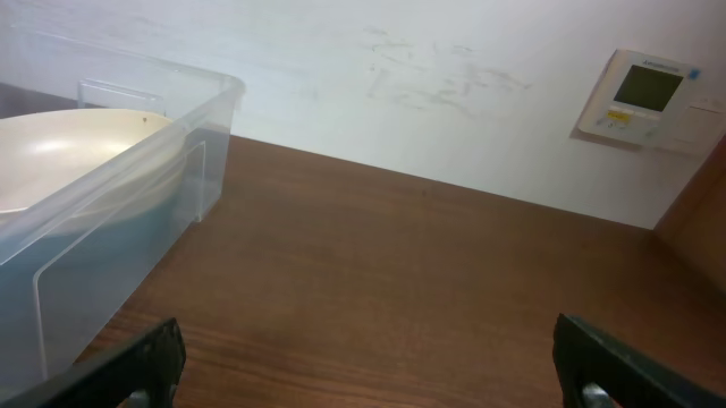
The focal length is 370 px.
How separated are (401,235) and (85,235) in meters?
0.331

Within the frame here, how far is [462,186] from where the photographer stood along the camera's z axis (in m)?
0.646

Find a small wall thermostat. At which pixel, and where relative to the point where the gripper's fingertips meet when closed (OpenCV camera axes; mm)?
(646, 95), offset (438, -198, 462)

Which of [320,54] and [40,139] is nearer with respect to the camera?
[40,139]

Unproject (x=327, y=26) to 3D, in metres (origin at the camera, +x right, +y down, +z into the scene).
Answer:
(-0.047, -0.257, 0.535)

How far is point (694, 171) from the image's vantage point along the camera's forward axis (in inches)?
24.17

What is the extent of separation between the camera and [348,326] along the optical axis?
12.49 inches

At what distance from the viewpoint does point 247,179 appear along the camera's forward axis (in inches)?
19.60

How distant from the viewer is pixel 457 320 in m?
0.355

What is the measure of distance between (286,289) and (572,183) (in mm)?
538

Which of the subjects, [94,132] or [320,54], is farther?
[320,54]

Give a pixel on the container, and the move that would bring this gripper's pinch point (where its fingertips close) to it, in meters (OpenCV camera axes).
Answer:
(79, 261), offset (-0.165, 0.000, 0.121)

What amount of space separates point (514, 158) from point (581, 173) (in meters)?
0.122

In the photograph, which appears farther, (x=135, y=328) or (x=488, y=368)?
(x=488, y=368)

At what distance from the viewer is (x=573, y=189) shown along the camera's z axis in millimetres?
639

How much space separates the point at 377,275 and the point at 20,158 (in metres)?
0.369

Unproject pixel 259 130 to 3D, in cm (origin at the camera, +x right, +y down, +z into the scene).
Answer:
(-16.8, -12.0, 61.4)

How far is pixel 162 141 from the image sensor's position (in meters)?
0.256

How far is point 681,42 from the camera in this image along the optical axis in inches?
20.65
